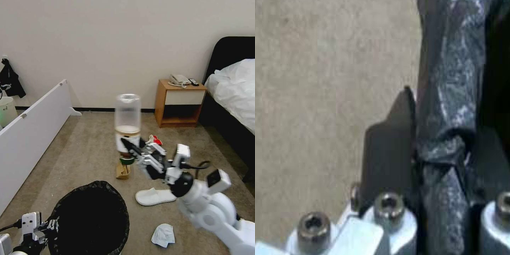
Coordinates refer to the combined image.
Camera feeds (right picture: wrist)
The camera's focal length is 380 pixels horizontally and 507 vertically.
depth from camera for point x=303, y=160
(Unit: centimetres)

The estimated depth of point x=303, y=160 from the camera is 56.1cm.

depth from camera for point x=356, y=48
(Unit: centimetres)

The estimated depth of point x=356, y=48 from the camera is 67.3cm.

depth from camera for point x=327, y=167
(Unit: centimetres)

The estimated depth of point x=327, y=167 from the camera is 56.5cm.

